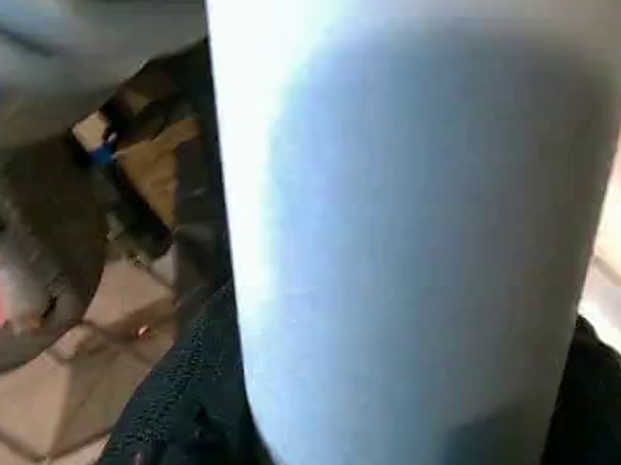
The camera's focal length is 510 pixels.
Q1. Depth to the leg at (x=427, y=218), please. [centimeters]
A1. I'd estimate 4.9 centimeters.

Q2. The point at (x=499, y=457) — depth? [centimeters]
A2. It's 6.2 centimeters away.

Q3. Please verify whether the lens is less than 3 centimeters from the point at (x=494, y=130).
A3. No

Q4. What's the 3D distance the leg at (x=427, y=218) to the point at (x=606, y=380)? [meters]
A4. roughly 0.038 meters

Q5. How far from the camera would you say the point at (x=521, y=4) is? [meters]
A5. Looks like 0.041 meters.

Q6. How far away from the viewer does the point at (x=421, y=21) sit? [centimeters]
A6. That's 4.2 centimeters.

